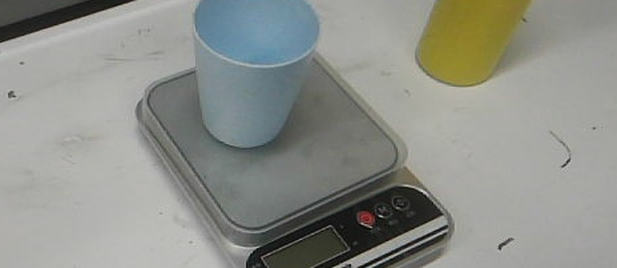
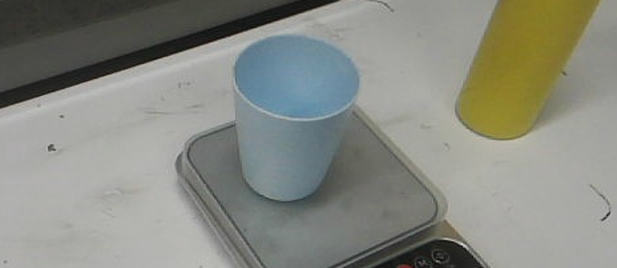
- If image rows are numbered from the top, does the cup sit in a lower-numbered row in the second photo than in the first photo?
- no
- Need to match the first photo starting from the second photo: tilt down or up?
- down
